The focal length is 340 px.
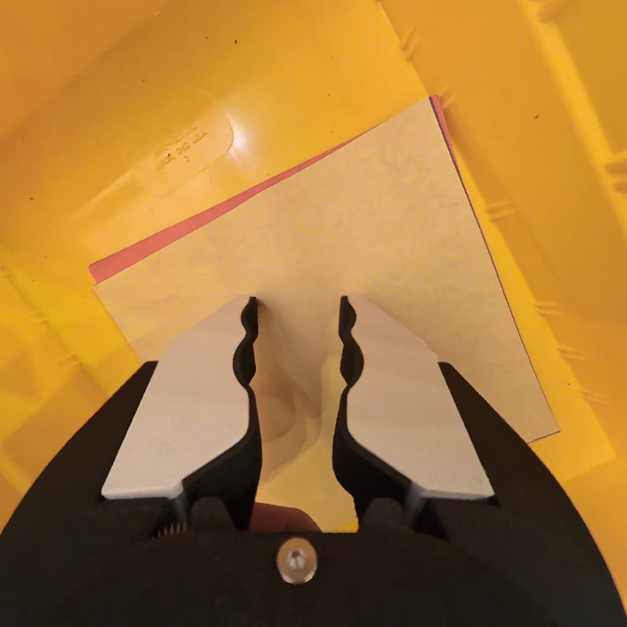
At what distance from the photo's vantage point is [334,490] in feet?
0.53

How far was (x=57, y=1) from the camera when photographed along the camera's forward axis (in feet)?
0.34

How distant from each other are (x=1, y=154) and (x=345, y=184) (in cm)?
13.9

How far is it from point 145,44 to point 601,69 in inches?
5.72

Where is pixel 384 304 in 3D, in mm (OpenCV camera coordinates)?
(30, -3, 148)

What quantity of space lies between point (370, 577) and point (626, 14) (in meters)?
0.12

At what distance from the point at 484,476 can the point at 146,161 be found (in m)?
0.15

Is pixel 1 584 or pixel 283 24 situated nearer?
pixel 1 584

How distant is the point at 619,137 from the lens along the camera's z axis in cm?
9.0

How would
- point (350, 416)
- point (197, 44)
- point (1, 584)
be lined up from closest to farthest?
point (1, 584) < point (350, 416) < point (197, 44)

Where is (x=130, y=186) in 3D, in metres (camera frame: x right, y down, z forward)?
(-0.075, -0.051, 0.136)

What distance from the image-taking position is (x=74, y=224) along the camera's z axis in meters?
0.14

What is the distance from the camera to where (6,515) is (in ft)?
0.31

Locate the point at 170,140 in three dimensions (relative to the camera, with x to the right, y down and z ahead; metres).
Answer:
(-0.057, -0.069, 0.134)

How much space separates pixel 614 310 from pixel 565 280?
0.02 metres

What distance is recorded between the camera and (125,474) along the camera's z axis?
6.1 centimetres

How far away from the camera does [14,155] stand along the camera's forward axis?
13.3 centimetres

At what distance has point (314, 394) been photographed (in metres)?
0.15

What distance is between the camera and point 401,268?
14.6 cm

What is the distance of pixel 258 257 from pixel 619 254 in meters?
0.12

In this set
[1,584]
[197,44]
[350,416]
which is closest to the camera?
[1,584]

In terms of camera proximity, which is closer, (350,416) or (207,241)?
(350,416)

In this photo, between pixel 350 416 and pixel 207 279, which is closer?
pixel 350 416
